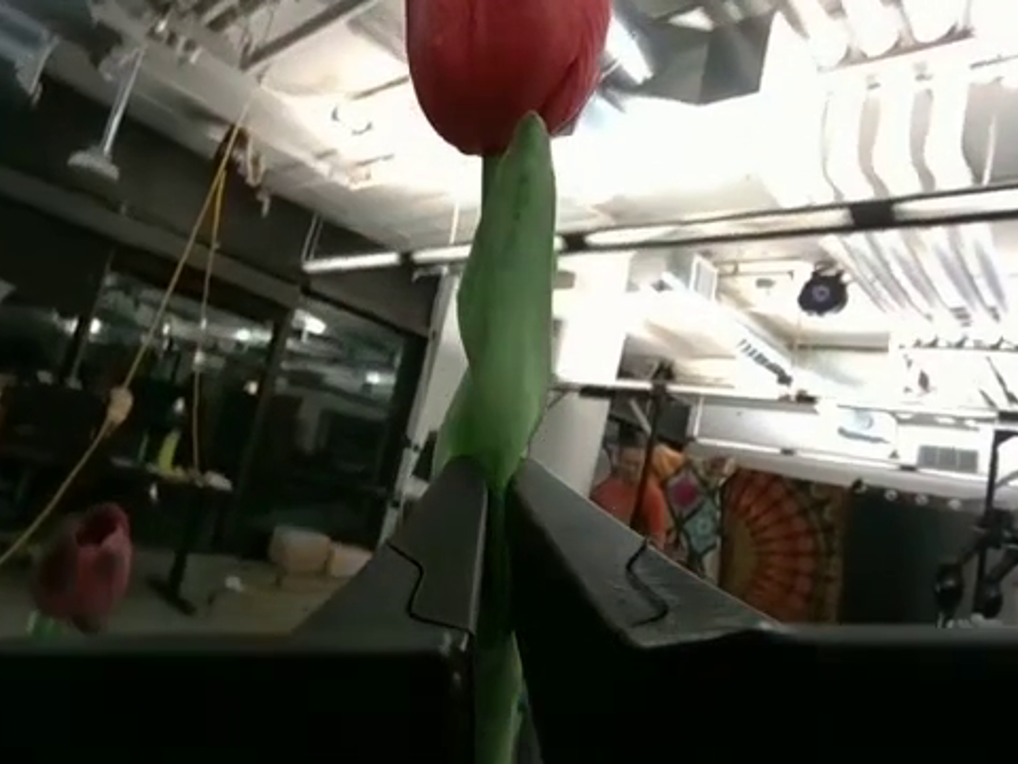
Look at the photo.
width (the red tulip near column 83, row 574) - 0.03 m
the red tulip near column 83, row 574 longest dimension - 0.04 m
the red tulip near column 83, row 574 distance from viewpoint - 0.25 m
